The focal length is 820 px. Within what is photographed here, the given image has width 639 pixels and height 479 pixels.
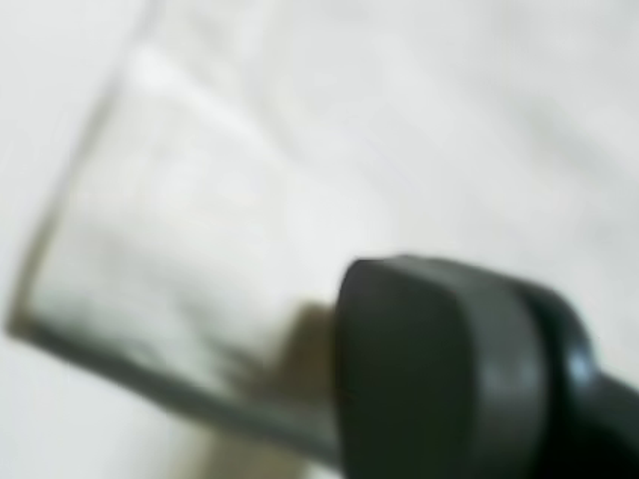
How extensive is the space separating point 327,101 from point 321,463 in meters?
0.06

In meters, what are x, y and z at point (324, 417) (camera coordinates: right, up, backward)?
(0.001, -0.028, -0.133)

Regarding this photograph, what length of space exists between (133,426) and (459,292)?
2.78 inches

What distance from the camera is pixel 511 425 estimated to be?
2.89 inches

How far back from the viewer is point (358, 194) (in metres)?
0.14

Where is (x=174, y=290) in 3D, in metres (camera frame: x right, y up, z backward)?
(-0.023, -0.008, -0.133)

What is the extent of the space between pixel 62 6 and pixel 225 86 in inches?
1.18

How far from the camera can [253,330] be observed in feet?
0.44

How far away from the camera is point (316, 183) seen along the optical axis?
138 mm

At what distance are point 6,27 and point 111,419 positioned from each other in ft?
0.22

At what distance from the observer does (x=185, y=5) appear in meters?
0.14

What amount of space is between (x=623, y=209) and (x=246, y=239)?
0.187 feet

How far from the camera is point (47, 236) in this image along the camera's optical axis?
13.1 centimetres

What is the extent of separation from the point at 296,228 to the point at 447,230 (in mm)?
23

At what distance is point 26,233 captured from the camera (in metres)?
0.13

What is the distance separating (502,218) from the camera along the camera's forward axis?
0.14 m

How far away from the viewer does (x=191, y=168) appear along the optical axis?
0.444ft

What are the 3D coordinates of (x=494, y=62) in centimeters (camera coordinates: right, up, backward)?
(2.5, 2.6, -14.3)
